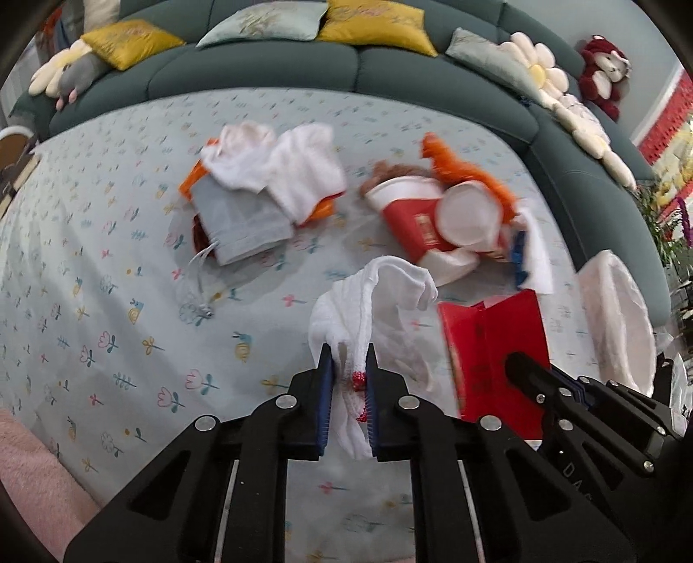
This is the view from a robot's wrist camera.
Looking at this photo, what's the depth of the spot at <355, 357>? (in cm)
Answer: 10 cm.
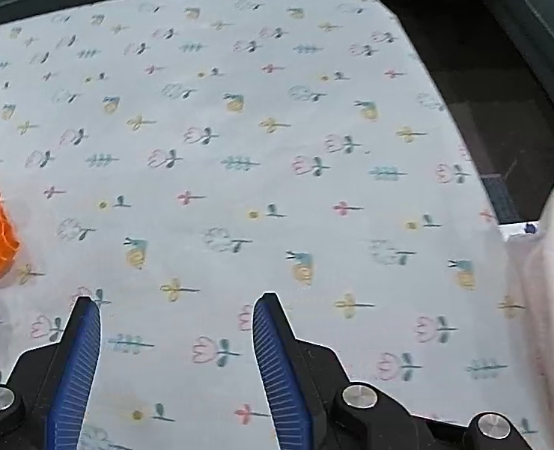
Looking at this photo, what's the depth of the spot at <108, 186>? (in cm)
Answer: 29 cm.
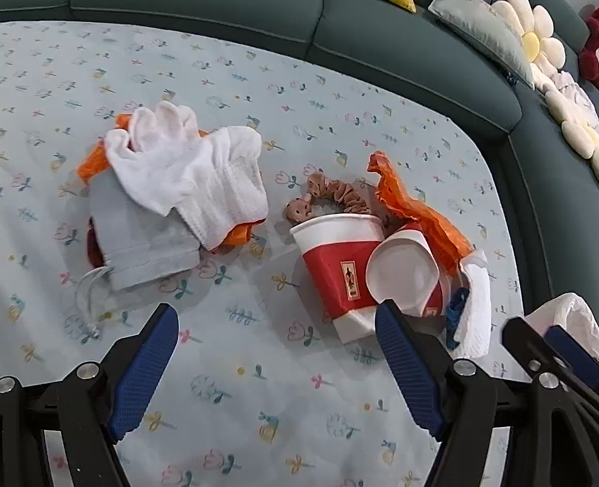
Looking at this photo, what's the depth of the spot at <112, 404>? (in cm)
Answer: 6 cm.
